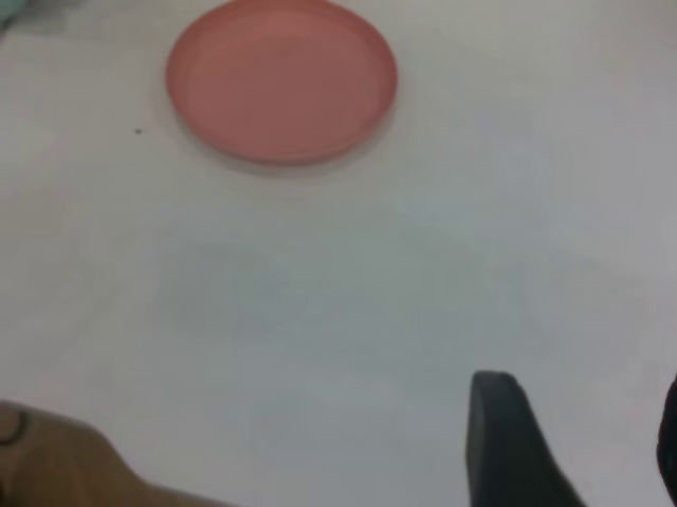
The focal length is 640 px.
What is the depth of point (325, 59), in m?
0.60
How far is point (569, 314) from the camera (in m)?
0.48
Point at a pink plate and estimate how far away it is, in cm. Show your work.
Location: (278, 81)
Edges: (166, 81), (397, 81)
Span in pixels = 397 - 166 = 231 px
Physical span ≈ 20.4 cm
Depth = focal length * physical span / span in pixels = 640 * 20.4 / 231 = 56.5 cm
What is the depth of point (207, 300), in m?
0.48
